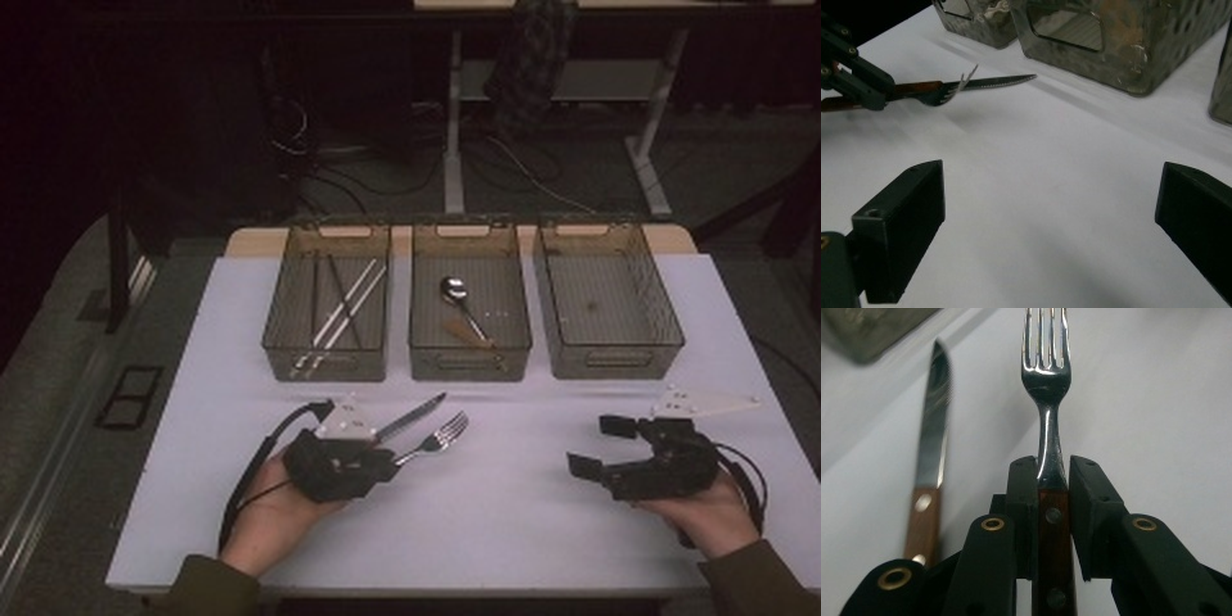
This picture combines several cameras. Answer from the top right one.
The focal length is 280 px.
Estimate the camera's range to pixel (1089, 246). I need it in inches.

Pixel (1089, 246) sits about 6.0 inches away.

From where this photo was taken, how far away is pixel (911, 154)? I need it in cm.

Around 24.8 centimeters.

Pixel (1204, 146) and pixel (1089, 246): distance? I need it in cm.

~9.6 centimeters

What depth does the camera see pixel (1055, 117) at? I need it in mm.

227 millimeters or so.

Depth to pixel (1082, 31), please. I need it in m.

Maybe 0.215 meters.

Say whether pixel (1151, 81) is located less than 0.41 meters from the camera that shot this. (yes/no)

Yes.

